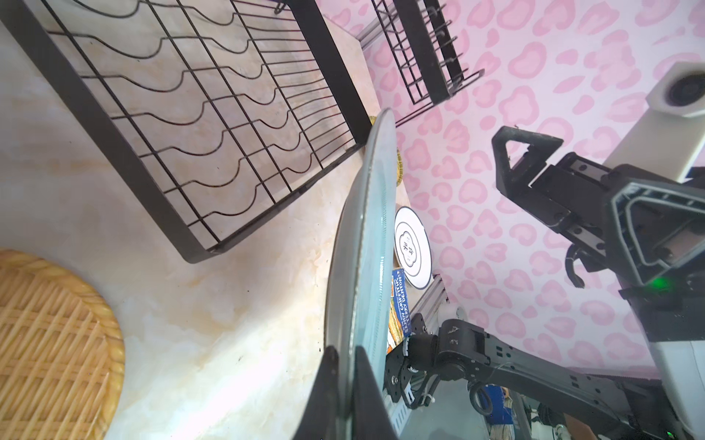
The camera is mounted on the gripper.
Tell me the distance between the camera and point 503,110.
Answer: 62.1 cm
Is point 315,314 less than 30 cm from the camera?
Answer: no
If I drew a straight line from point 503,110 to point 61,367, how long would it be?
Answer: 83.1 cm
how far point 86,200 from point 315,314
Answer: 27.7 cm
camera to point 606,127 distance pls
Answer: 52.6 cm
Is the distance from the camera to point 86,200 greater than the distance to point 575,40?
Answer: no
Estimate the real-world distance between point 606,127 and point 268,344.
Answer: 76.5 cm
Estimate depth: point 61,367.
Answer: 17.1 cm
